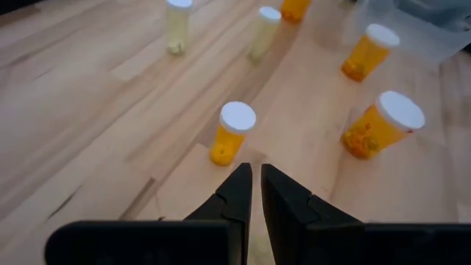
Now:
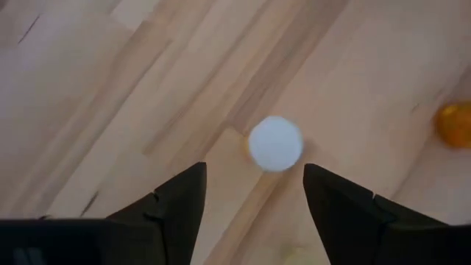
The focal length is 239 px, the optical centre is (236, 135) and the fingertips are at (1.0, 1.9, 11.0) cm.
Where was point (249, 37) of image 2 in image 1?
[211, 90]
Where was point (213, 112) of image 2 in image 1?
[184, 134]
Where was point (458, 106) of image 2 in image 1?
[352, 130]
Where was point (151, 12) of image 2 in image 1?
[142, 71]
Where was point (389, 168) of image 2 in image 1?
[322, 173]
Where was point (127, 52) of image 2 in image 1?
[119, 92]
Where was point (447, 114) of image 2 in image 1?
[347, 136]
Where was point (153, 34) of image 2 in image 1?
[141, 84]
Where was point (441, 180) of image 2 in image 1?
[359, 181]
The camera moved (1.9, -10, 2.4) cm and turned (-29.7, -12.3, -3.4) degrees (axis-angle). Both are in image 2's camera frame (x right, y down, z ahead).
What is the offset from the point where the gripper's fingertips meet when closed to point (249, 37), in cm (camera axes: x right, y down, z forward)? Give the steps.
Same point in image 1: (211, 90)
Lens distortion: small
Corrected for the turn = (211, 90) rotated by (29.7, 12.3, 3.4) degrees = (272, -69)
Parallax in y = -69 - 37 = -106 px
Pixels from centre = -69 - 135 = -204 px
Depth = (focal length * move down - pixels from centre * move ahead) / parallax = (239 * (-10) - (-204) * 2.4) / (-106) = (-2390 - (-489.6)) / (-106) = -1900.4 / (-106) = 17.9 cm
Right of the camera = (x - centre x) * depth / focal length = (249 - 236) * 17.9 / 239 = 1.0 cm
Down from the camera = (y - centre y) * depth / focal length = (37 - 135) * 17.9 / 239 = -7.3 cm
From the fingertips = (right, down, depth) - fingertips = (1.0, -7.3, 17.9) - (1.0, 1.9, 11.0) = (0.0, -9.2, 6.9) cm
Between the fingers? no
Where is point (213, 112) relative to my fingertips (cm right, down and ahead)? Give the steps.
Same point in image 1: (184, 134)
Lens distortion: small
Corrected for the turn = (184, 134) rotated by (29.7, 12.3, 3.4) degrees = (238, -3)
Parallax in y = -3 - 112 = -115 px
Pixels from centre = -3 - 135 = -138 px
Depth = (focal length * move down - pixels from centre * move ahead) / parallax = (239 * (-10) - (-138) * 2.4) / (-115) = (-2390 - (-331.2)) / (-115) = -2058.8 / (-115) = 17.9 cm
Right of the camera = (x - centre x) * depth / focal length = (213 - 236) * 17.9 / 239 = -1.7 cm
Down from the camera = (y - centre y) * depth / focal length = (112 - 135) * 17.9 / 239 = -1.7 cm
From the fingertips = (right, down, depth) - fingertips = (-1.7, -1.7, 17.9) - (1.0, 1.9, 11.0) = (-2.7, -3.6, 6.9) cm
Between the fingers? no
